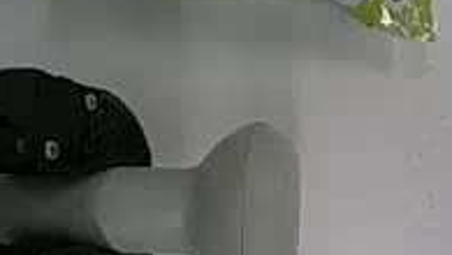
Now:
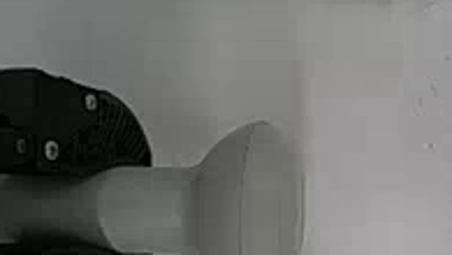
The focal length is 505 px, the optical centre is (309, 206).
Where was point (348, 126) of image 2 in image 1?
[353, 181]
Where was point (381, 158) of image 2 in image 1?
[382, 210]
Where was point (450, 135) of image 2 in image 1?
[444, 187]
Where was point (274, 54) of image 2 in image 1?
[287, 117]
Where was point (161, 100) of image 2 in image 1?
[185, 160]
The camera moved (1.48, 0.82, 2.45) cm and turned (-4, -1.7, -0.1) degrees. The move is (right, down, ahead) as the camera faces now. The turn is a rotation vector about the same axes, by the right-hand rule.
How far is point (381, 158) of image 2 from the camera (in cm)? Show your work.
Same point in image 1: (382, 210)
Lens distortion: small
With the camera's turn undone = (382, 210) rotated by (4, 1.7, 0.1) degrees = (398, 175)
Shift in x = 398 - 381 = 17 px
Pixels from centre = 398 - 309 = 89 px
Depth = (focal length * move right - pixels from centre * move ahead) / shift = (505 * 1.48 - 89 * 2.45) / 17 = (747.4 - 218.05) / 17 = 529.35 / 17 = 31.1 cm
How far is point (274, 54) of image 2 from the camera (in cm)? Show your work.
Same point in image 1: (287, 117)
Lens distortion: small
With the camera's turn undone = (287, 117) rotated by (4, 1.7, 0.1) degrees = (302, 80)
Shift in x = 302 - 274 = 28 px
Pixels from centre = 302 - 309 = -7 px
Depth = (focal length * move right - pixels from centre * move ahead) / shift = (505 * 1.48 - (-7) * 2.45) / 28 = (747.4 - (-17.15)) / 28 = 764.55 / 28 = 27.3 cm
